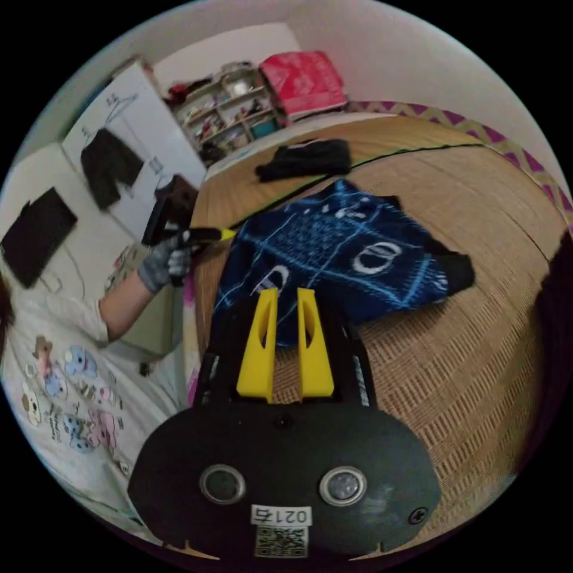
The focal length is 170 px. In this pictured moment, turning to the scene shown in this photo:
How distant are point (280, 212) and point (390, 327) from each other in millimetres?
294

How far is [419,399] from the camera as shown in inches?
4.81

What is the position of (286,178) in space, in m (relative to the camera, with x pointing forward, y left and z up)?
(0.474, 0.003, 0.360)

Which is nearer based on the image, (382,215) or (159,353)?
(382,215)

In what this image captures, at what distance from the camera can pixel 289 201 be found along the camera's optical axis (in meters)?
0.396

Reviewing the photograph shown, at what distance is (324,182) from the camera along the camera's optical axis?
39.0 centimetres

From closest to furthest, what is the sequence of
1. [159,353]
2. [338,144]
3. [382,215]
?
[382,215]
[338,144]
[159,353]

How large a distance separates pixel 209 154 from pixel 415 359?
238.7 cm

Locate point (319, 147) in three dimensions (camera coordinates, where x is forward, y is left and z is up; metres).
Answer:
(0.452, -0.112, 0.492)

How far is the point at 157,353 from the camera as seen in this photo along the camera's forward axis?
134.4cm

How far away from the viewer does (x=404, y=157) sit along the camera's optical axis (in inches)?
14.27

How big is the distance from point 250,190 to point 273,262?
42.1cm

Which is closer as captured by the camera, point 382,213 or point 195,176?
point 382,213

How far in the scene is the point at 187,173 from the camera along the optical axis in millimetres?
1534

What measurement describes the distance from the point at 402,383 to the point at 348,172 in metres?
0.487

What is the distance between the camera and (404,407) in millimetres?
126

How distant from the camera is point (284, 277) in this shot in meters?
0.244

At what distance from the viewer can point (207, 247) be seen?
41.2cm

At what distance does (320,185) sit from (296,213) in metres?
0.155

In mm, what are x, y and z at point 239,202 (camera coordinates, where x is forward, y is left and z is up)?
(503, 157, 292)

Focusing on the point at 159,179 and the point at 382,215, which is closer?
the point at 382,215

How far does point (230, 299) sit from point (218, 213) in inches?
15.68

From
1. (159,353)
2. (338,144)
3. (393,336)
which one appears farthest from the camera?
(159,353)
